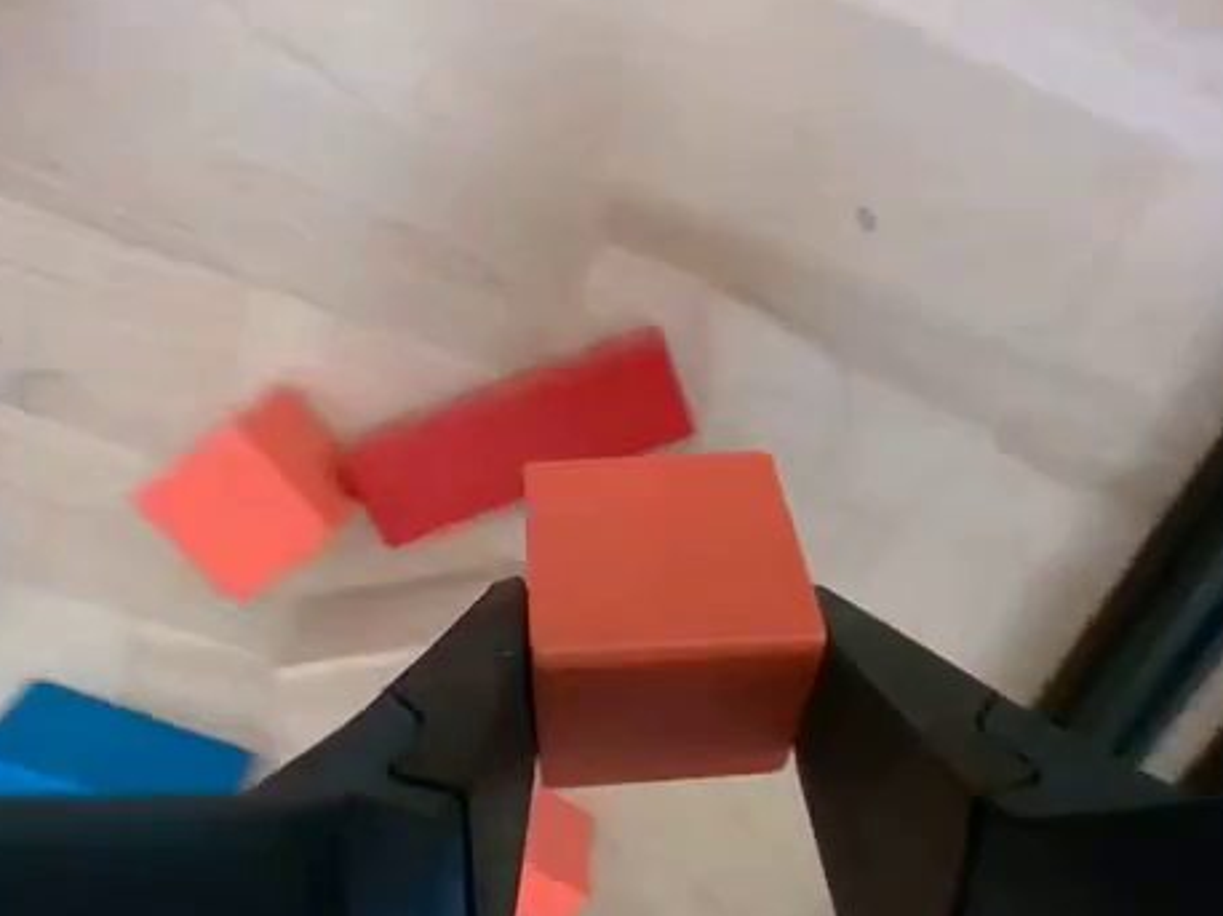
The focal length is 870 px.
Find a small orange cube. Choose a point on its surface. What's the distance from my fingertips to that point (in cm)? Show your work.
Where the fingertips would meet: at (667, 619), depth ≈ 10.9 cm
Small orange cube: at (249, 506), depth ≈ 17.7 cm
Forward = object depth - fingertip depth = 17.7 - 10.9 = 6.8 cm
Right of the fingertips ≈ -7.9 cm
Down from the fingertips ≈ -1.1 cm
Total distance = √(forward² + right² + down²) = √(6.8² + (-7.9)² + (-1.1)²) = 10.5 cm
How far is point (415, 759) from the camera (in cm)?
6.4
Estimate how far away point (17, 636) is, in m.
0.222
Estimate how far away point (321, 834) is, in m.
0.039
